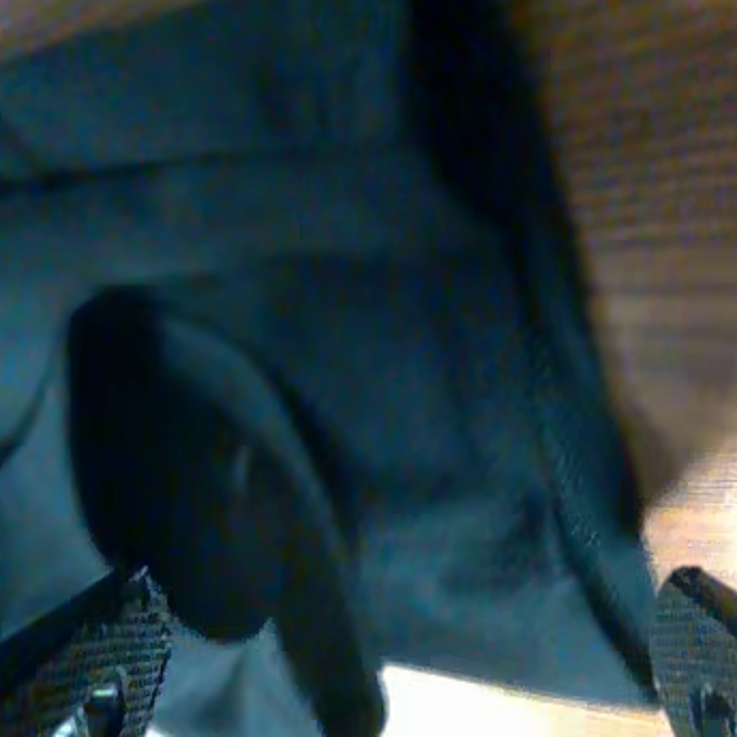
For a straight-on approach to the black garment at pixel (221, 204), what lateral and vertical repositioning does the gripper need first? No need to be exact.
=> 0.03 m left; 0.05 m up
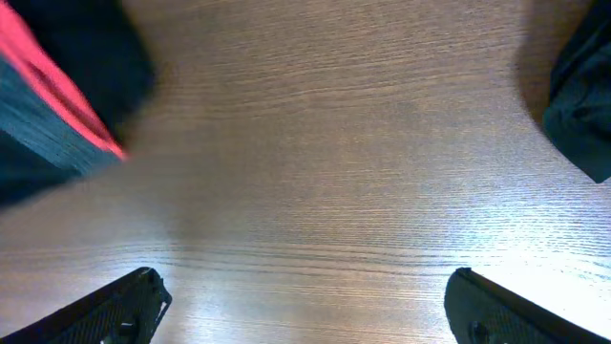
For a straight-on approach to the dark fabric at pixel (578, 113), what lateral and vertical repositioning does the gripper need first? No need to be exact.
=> 0.20 m right; 0.02 m up
